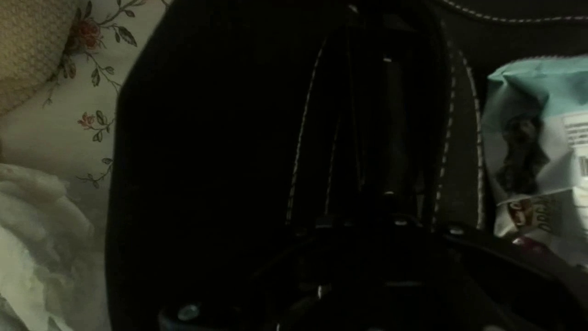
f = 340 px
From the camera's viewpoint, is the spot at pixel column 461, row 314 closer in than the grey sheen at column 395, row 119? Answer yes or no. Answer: Yes.
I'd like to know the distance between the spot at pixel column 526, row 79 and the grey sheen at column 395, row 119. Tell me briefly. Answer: They're about 73 mm apart.
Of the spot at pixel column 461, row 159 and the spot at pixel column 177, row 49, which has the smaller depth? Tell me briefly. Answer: The spot at pixel column 177, row 49 is closer.
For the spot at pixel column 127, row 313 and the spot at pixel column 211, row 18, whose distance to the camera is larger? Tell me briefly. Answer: My answer is the spot at pixel column 127, row 313.
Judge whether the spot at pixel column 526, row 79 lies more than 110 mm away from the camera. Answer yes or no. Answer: Yes.
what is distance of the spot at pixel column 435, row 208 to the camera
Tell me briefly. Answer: Approximately 143 mm.
